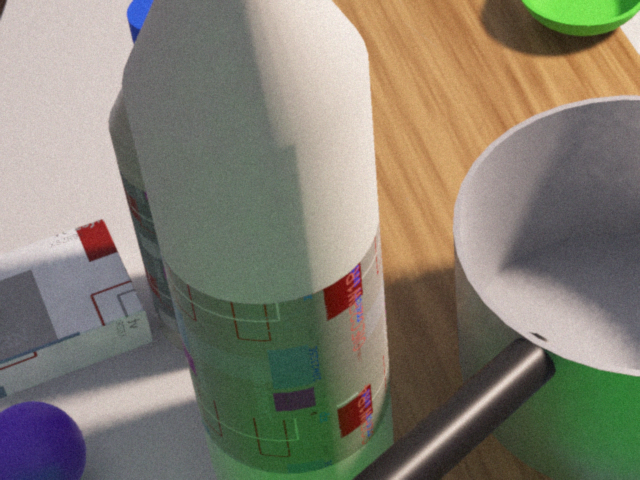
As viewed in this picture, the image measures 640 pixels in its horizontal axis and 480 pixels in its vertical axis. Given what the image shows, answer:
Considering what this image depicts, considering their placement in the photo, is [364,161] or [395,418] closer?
[364,161]

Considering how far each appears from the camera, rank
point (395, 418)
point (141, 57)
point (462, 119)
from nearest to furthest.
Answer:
point (141, 57), point (395, 418), point (462, 119)

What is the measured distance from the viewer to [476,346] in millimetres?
621

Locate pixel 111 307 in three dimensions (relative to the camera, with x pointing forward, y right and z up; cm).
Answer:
(69.3, -10.5, -3.4)

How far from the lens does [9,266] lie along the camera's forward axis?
0.718m

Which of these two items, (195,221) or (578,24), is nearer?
(195,221)

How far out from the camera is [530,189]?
2.268 feet

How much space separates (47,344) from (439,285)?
0.203m

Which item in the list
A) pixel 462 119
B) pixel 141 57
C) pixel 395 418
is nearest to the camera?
pixel 141 57

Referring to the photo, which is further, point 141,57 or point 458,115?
point 458,115

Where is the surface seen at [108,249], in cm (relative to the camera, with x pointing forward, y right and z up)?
(72.0, -11.1, -0.5)

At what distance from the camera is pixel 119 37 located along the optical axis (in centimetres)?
88.2

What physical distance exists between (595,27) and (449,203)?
0.502 feet

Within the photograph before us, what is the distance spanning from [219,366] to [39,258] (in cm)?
20.0

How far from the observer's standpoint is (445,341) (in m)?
0.694

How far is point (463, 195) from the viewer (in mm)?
630

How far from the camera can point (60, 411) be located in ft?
2.082

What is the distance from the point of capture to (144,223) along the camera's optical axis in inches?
25.11

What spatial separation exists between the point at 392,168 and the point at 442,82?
0.078 meters

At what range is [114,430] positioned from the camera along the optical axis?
2.210ft

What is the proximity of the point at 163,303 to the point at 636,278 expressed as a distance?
24.1 centimetres

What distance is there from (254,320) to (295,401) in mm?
54

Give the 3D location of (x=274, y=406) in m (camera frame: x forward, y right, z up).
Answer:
(0.564, -0.019, -0.068)
